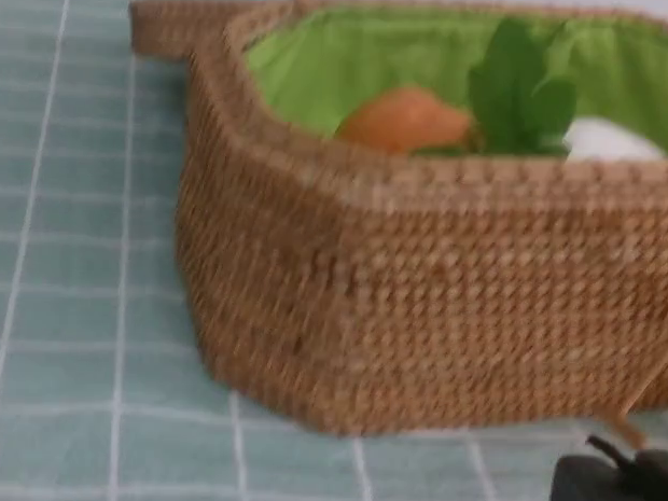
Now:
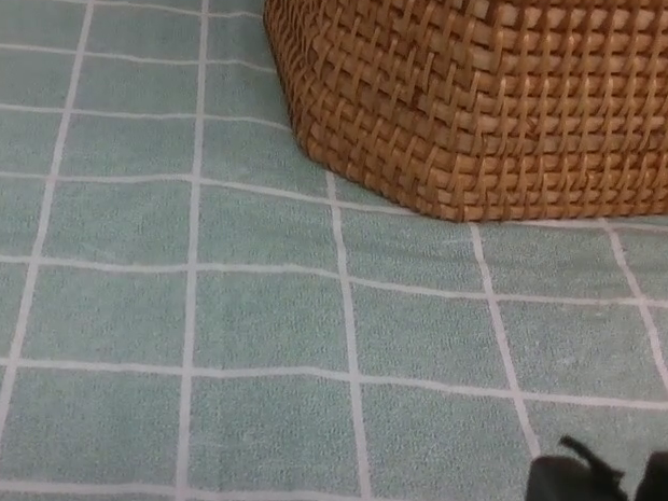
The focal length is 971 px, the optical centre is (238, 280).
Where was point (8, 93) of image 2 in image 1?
out of view
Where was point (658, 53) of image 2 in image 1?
[490, 312]
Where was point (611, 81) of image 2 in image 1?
[455, 333]
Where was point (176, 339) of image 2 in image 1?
out of view
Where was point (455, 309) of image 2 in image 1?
out of view
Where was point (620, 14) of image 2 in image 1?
[454, 289]
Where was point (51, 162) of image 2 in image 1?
out of view
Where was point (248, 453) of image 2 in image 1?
out of view
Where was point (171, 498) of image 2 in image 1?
out of view
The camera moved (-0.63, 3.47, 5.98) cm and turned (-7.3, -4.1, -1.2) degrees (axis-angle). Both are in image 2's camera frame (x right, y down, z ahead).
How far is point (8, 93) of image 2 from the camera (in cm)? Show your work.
Same point in image 1: out of view, so can't triangulate
Estimated depth ≈ 36.0 cm
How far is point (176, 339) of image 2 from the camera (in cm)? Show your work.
Same point in image 1: out of view, so can't triangulate
Estimated depth ≈ 28.3 cm
